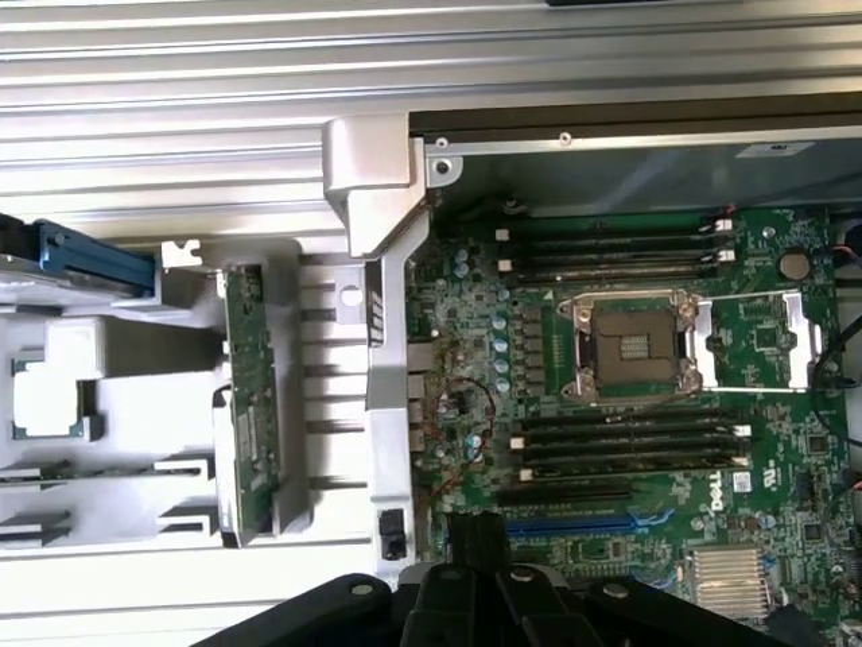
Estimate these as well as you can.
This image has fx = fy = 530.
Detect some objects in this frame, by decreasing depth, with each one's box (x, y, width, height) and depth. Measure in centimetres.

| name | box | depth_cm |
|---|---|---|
| green computer motherboard | [407, 209, 452, 427] | 35.6 |
| blue plastic part | [505, 508, 170, 30] | 34.9 |
| silver heat sink | [692, 546, 77, 74] | 34.8 |
| green circuit board card | [224, 266, 56, 270] | 32.0 |
| blue plastic part | [34, 220, 124, 77] | 25.7 |

